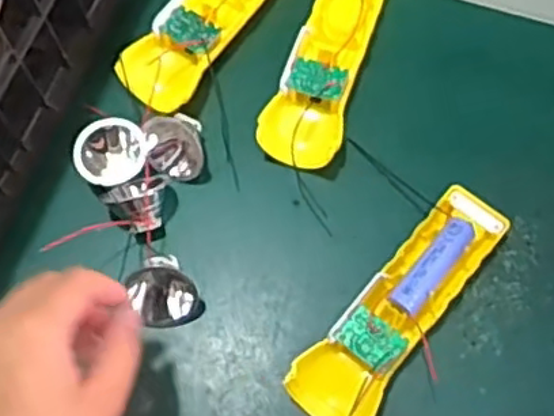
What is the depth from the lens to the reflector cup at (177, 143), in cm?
48.8
